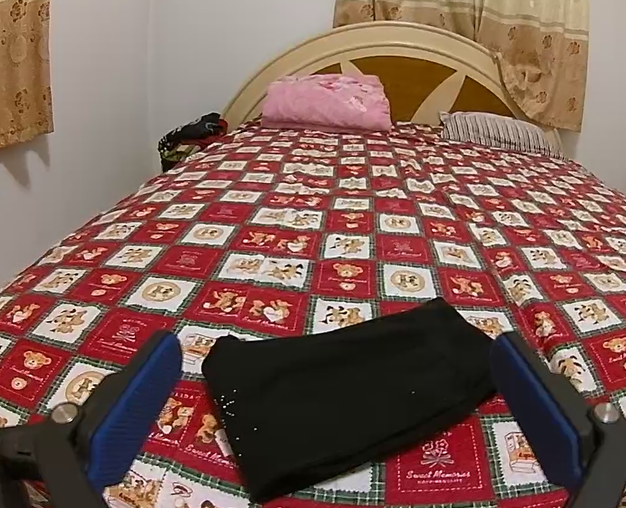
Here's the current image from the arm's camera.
**Question:** I'm trying to figure out how much farther back the point at 217,112 is than the point at 334,123. Any idea?
1) 1.90 metres
2) 0.48 metres
3) 0.96 metres
**Answer:** 2

**Question:** Please tell me whether the point at 399,20 or the point at 391,467 is farther from the camera.
1) the point at 399,20
2) the point at 391,467
**Answer:** 1

**Question:** How far does the camera sit from the point at 354,70?
1) 5.72 metres
2) 0.99 metres
3) 3.18 metres
4) 1.77 metres
**Answer:** 4

**Question:** What distance is the point at 567,68 from the camera at?
1) 1.56 metres
2) 2.72 metres
**Answer:** 1

**Question:** In this picture, how far from the camera is the point at 580,370?
1) 0.23 metres
2) 0.34 metres
3) 0.50 metres
**Answer:** 2

**Question:** Using depth, how far is the point at 217,112 from the point at 334,123?
1) 0.85 metres
2) 1.85 metres
3) 0.39 metres
4) 4.03 metres
**Answer:** 1

**Question:** Let me check the distance from the point at 354,70 to the point at 580,370.
1) 1.03 metres
2) 1.81 metres
**Answer:** 2

